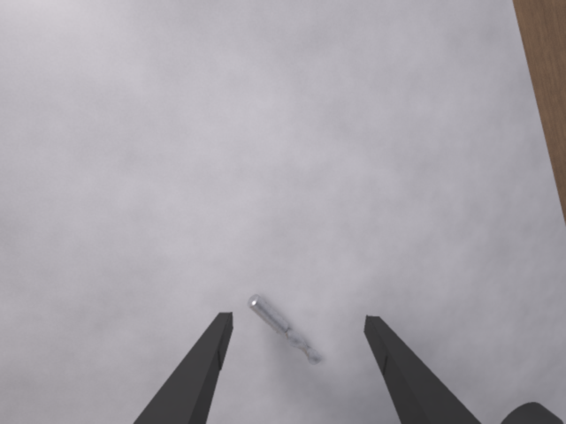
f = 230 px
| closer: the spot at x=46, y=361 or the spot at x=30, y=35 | the spot at x=30, y=35 |
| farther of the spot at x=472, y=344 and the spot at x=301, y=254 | the spot at x=472, y=344 |
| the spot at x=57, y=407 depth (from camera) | 5.8in |
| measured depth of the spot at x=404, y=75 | 6.4in |
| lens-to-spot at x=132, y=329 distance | 5.9in |
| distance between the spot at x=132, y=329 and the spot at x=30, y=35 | 6.8in |
